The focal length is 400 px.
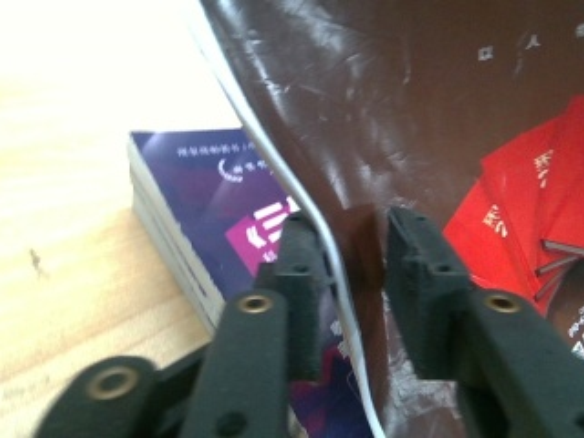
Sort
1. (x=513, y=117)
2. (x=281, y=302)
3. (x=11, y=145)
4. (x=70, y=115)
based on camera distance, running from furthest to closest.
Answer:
(x=70, y=115), (x=11, y=145), (x=513, y=117), (x=281, y=302)

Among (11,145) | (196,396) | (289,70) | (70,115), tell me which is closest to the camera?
(196,396)

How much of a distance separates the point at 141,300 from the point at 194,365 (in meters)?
0.10

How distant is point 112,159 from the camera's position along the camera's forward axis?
212 mm

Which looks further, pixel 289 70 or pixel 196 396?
pixel 289 70

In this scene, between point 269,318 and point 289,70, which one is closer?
point 269,318

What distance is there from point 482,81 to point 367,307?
9.5 cm

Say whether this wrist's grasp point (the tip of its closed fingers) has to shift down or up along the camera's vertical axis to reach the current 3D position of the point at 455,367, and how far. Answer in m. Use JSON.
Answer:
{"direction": "down", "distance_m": 0.022}

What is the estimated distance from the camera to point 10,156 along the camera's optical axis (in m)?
0.20

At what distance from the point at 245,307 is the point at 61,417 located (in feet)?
0.10

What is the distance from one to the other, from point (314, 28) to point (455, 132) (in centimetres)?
6.6

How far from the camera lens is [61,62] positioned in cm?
25.4

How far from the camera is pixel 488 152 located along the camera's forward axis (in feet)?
0.50

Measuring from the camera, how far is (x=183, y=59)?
0.29 meters

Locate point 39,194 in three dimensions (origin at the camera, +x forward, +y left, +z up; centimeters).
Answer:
(18.6, 11.5, 1.1)

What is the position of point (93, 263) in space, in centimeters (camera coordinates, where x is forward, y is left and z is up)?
(17.0, 8.3, -1.9)

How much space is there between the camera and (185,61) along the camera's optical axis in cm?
29.5

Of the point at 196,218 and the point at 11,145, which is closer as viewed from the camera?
the point at 196,218

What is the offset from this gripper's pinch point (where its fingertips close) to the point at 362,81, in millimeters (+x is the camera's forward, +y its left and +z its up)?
(17, -8, 53)

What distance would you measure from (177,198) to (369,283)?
0.09 meters

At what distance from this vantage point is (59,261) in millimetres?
167

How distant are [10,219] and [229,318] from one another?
0.15m

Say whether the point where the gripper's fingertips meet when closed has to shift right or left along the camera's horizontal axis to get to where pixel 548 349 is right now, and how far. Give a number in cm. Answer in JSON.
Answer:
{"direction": "right", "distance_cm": 2.3}

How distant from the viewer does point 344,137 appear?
5.01 inches

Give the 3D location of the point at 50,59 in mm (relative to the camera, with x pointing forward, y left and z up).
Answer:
(254, 151, 100)

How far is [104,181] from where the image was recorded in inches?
7.91

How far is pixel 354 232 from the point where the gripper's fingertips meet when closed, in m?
0.006
